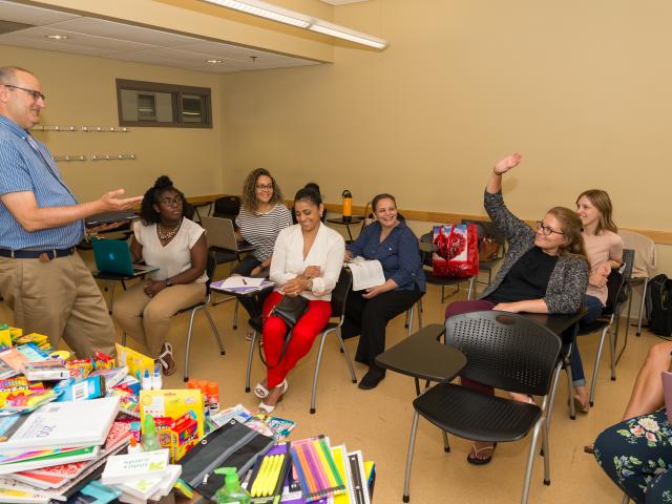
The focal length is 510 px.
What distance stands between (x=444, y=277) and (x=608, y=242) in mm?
1212

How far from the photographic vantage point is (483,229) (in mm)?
4805

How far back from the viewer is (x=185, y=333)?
430 cm

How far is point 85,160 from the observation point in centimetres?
562

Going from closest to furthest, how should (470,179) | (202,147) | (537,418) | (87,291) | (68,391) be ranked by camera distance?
1. (68,391)
2. (537,418)
3. (87,291)
4. (470,179)
5. (202,147)

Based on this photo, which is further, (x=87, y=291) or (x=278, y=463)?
(x=87, y=291)

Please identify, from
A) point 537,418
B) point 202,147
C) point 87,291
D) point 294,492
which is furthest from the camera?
point 202,147

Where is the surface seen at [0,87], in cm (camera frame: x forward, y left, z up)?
(229, 152, 74)

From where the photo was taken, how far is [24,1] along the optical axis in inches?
136

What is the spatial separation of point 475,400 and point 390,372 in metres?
1.36

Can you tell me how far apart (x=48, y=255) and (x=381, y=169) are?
4.12 meters

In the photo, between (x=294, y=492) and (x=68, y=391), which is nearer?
(x=294, y=492)

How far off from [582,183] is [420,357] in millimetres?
3452

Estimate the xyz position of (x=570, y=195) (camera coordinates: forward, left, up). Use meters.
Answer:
(4.79, -2.23, 0.53)

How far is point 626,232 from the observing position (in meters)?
4.34

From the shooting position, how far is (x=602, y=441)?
201cm

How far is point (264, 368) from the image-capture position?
12.0ft

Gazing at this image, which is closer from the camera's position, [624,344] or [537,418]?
[537,418]

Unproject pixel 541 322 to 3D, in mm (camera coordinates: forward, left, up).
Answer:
(2410, -979, -338)

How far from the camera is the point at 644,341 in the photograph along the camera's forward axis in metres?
4.21

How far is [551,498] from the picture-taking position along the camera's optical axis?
90.8 inches

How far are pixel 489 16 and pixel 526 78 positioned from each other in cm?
72

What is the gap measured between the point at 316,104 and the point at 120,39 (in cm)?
240
